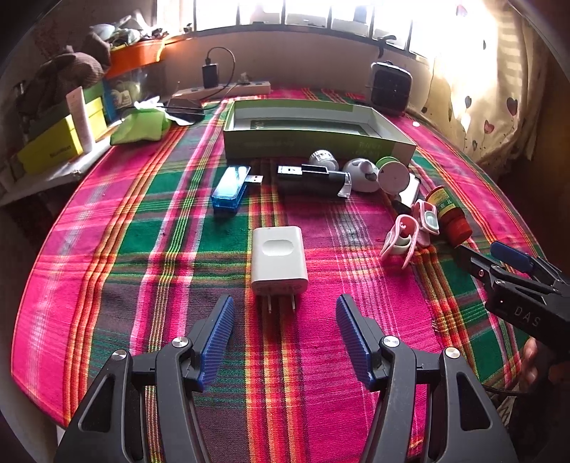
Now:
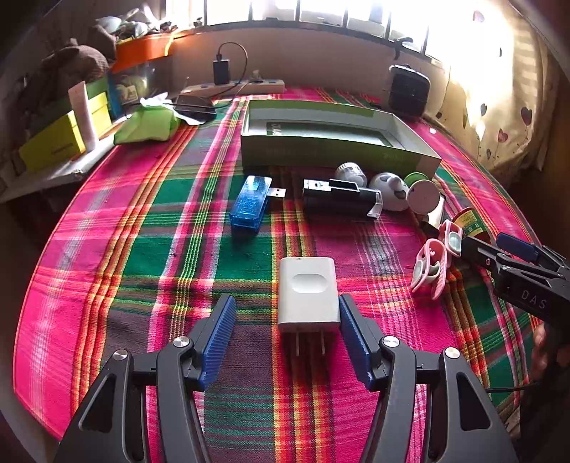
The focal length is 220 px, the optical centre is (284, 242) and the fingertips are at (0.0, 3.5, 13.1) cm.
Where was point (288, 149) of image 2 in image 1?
[266, 141]
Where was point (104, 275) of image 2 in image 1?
[101, 255]
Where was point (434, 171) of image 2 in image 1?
[409, 158]
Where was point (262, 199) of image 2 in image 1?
[239, 184]
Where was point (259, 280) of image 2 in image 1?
[235, 252]
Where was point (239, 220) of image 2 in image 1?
[219, 201]
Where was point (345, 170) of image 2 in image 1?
[317, 157]
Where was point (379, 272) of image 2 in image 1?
[348, 244]
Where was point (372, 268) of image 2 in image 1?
[341, 240]
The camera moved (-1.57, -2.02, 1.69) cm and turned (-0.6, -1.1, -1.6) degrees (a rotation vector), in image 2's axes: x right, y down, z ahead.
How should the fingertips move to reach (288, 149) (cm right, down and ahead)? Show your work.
In image 1: (266, 141)
Lens distortion: too large to triangulate
Depth by eye ≈ 19.8 cm
Right of the camera ≈ 0.4 cm
Down from the camera ≈ -9.0 cm
Offset = (right, down, depth) − fingertips = (0.4, -9.0, 19.8) − (0.0, 3.5, 13.1) = (0.4, -12.5, 6.7) cm
Would closing now pinch that exact spot? no
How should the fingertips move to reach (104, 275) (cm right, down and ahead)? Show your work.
In image 1: (101, 255)
Lens distortion: too large to triangulate
Depth by eye ≈ 12.7 cm
Right of the camera ≈ -14.0 cm
Down from the camera ≈ 2.6 cm
Offset = (right, down, depth) − fingertips = (-14.0, 2.6, 12.7) − (0.0, 3.5, 13.1) = (-14.0, -0.9, -0.4) cm
Would closing now pinch that exact spot? no
